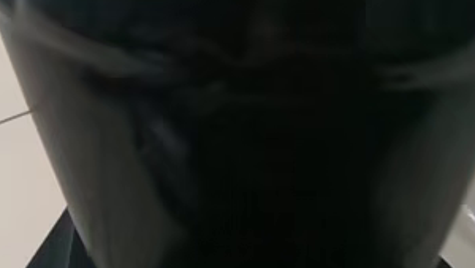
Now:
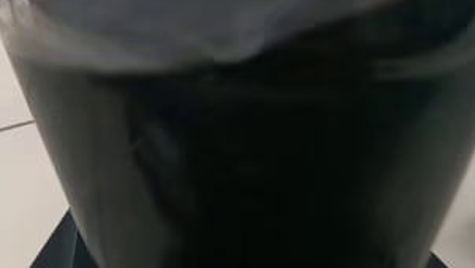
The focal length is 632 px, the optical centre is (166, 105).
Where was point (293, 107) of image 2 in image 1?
on the gripper
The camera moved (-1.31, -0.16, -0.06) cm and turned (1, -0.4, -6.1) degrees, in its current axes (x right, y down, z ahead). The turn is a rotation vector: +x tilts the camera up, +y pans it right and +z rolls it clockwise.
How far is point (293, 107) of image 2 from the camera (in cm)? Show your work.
Match in image 1: it moves with the camera, so can't triangulate
Depth by eye ≈ 5.5 cm
